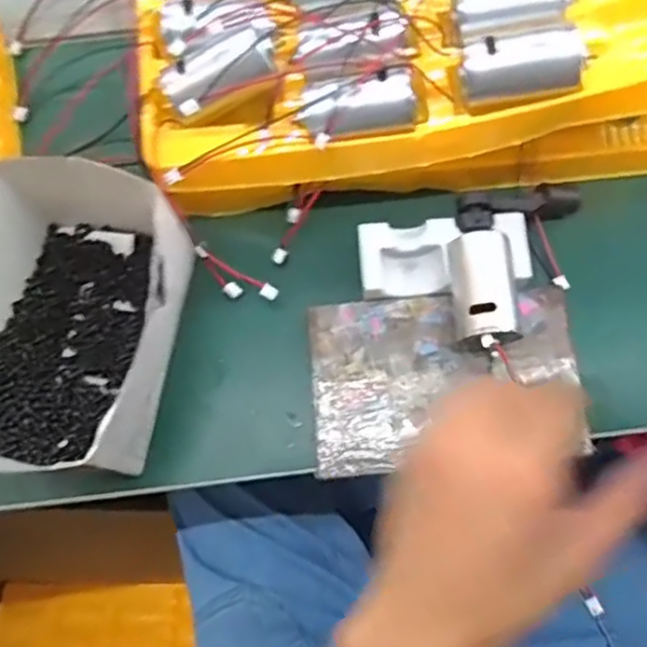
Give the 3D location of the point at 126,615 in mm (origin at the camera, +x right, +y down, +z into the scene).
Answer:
(-272, 405, 938)

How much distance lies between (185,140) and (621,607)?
442 mm

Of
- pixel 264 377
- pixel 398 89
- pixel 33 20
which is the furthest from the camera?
pixel 33 20

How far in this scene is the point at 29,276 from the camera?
409 millimetres

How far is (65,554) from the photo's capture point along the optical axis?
916 millimetres

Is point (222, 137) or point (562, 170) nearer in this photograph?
point (222, 137)

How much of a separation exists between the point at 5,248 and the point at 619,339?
405 millimetres

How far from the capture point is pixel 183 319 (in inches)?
16.16

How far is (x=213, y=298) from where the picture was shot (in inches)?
16.06

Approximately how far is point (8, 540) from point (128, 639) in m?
0.204

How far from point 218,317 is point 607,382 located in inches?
11.38

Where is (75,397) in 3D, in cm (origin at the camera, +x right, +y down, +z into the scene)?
(-13.6, 4.2, 38.0)

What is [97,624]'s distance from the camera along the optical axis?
928 mm

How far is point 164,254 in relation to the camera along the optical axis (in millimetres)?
345

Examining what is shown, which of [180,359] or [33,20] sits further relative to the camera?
[33,20]

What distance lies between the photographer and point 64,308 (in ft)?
1.320

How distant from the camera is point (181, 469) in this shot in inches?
15.19

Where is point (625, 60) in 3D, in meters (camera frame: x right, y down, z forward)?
(0.156, -0.135, 0.349)

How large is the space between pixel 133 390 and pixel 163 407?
0.231 ft

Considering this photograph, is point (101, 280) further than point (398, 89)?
Yes

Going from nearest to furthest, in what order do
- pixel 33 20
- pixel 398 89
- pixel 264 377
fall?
pixel 398 89
pixel 264 377
pixel 33 20

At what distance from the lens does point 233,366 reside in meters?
0.401
